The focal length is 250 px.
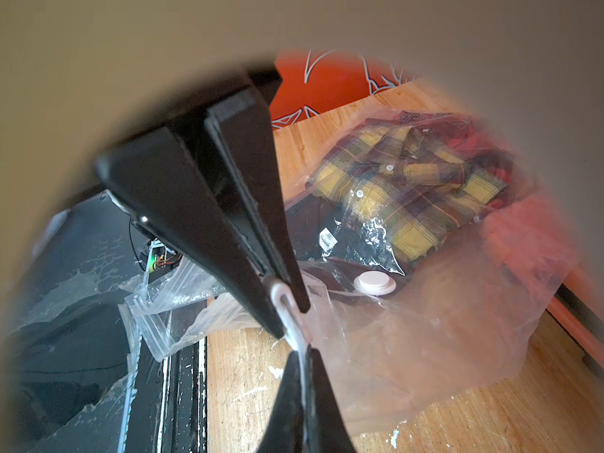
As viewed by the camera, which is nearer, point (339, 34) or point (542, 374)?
point (339, 34)

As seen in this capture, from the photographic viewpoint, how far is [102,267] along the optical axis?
57.8 cm

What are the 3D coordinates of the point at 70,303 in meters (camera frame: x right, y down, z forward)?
(-0.489, 0.152, 0.541)

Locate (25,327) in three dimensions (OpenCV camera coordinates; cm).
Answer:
(-57.2, 19.4, 53.2)

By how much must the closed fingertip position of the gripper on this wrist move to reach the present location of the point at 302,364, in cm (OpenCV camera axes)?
(-0.1, -0.6, -1.0)

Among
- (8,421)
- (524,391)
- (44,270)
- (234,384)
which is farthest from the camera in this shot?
(44,270)

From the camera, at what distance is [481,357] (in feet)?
1.103

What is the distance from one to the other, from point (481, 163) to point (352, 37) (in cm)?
39.3

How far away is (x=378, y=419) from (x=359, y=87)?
0.729m

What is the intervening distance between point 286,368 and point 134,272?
1.914 ft

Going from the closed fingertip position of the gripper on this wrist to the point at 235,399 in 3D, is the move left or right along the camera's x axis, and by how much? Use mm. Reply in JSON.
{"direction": "left", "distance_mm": 97}

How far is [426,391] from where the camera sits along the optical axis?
1.090 ft

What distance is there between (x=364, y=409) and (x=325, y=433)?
0.334 m

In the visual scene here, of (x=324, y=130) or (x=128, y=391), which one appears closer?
(x=128, y=391)

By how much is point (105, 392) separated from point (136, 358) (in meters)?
0.058

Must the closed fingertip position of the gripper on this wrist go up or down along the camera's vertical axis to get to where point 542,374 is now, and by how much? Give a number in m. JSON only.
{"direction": "down", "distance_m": 0.119}

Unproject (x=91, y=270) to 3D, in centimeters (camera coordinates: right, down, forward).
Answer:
(-47.8, 9.4, 58.0)

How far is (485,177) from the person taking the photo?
404 mm

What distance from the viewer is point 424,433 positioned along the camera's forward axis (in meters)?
0.303

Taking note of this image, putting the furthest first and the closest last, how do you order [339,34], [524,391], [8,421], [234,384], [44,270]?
[44,270] > [8,421] > [234,384] > [524,391] > [339,34]

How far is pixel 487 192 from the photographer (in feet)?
1.295

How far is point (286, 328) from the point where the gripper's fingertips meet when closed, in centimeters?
1.5

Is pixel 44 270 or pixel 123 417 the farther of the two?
pixel 44 270

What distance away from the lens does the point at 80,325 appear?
504 millimetres

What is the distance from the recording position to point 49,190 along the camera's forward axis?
0.067 metres

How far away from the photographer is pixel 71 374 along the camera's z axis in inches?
17.67

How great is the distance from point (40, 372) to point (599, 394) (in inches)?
32.70
